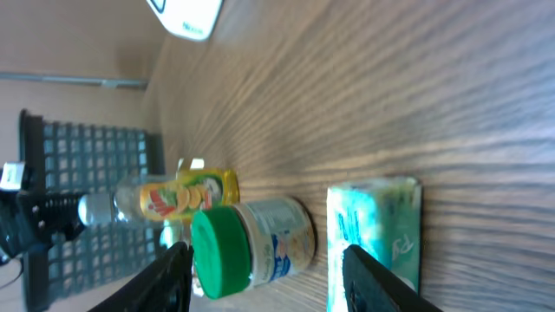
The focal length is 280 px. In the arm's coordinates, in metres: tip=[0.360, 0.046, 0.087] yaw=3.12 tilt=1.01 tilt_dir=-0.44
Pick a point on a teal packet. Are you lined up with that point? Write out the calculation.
Teal packet: pixel (375, 204)
Going straight down, the gripper lands at: (386, 224)
Error right in the picture ≈ -0.003 m
Error up in the picture ≈ 0.010 m
Picture right, in the arm's axes = (cos(yaw), sin(yaw)) = (cos(3.12), sin(3.12)) = (-1.000, 0.022)
Picture up, in the arm's axes = (-sin(yaw), cos(yaw)) = (-0.022, -1.000)
Move = error right × picture right + error up × picture up = -0.003 × (-1.000, 0.022) + 0.010 × (-0.022, -1.000) = (0.003, -0.010) m
Target = tip + move = (0.360, 0.046) + (0.003, -0.010) = (0.363, 0.036) m
Distance to move = √(0.003² + (-0.010)²) = 0.010 m
Lined up (within 0.02 m)? 0.010 < 0.02, so yes
